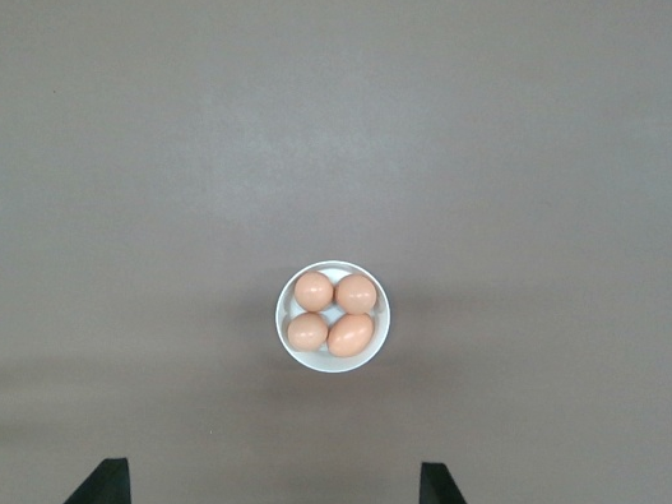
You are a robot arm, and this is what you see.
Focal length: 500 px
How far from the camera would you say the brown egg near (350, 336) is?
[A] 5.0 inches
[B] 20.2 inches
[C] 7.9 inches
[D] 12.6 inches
[B]
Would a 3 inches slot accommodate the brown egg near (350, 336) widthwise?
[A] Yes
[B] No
[A]
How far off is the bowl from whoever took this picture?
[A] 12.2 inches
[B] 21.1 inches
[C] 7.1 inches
[B]
